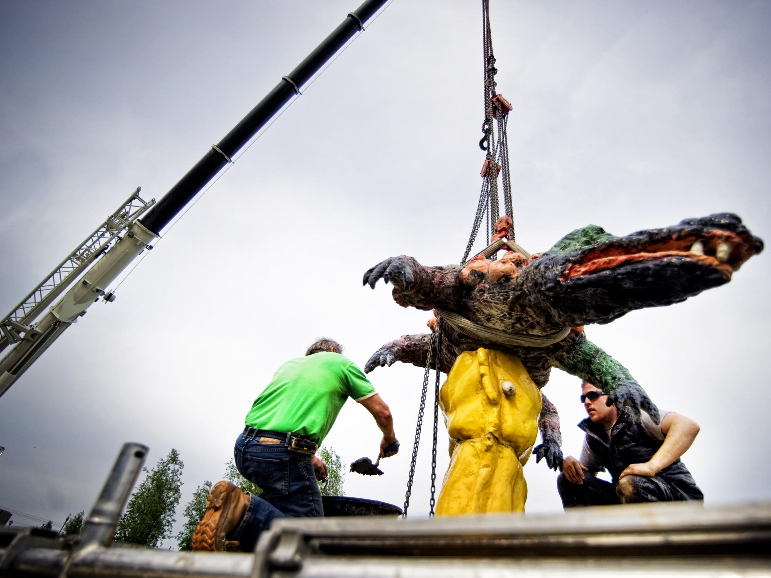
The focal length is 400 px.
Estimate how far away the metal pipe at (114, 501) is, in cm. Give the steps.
Opposite edges: (133, 442), (92, 544)
Actual size ≈ 35.6 cm
Size in pixels = √((133 - 92)² + (544 - 442)²) = 110 px
Distance from the camera = focal length × actual size / size in pixels = 400 × 35.6 / 110 = 129.5 cm
